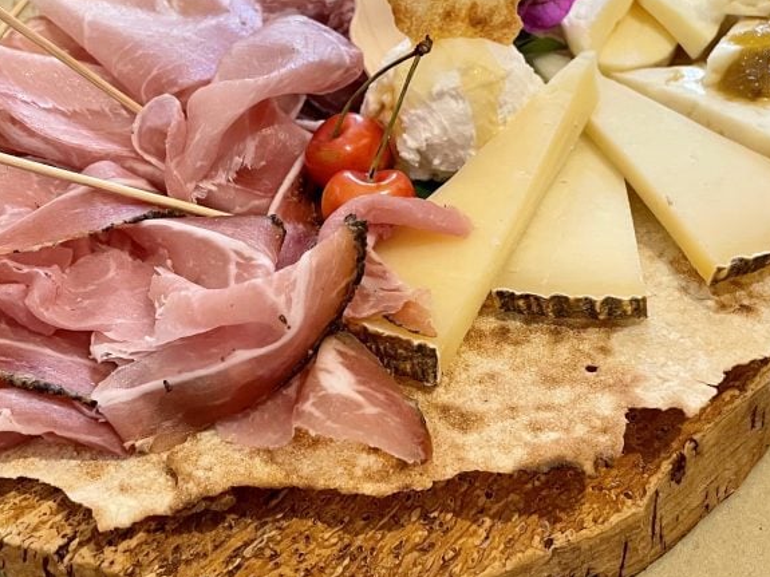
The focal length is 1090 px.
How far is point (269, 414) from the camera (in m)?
0.295
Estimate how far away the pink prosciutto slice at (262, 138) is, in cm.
36.1
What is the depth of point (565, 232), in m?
0.331
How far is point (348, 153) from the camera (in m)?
0.352
